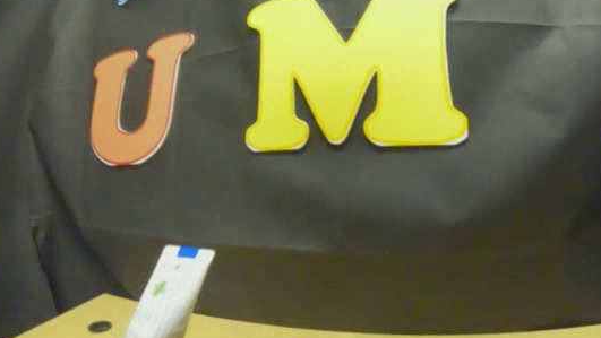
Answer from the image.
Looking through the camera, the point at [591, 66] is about 35.8 centimeters away.
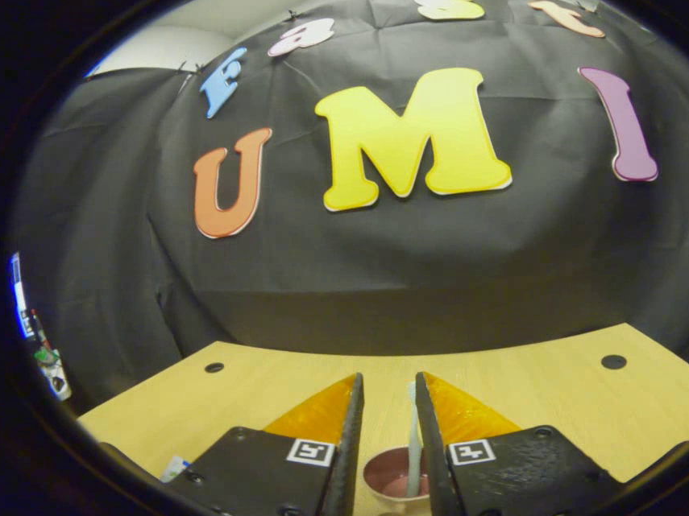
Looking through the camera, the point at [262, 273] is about 56.8 centimeters away.
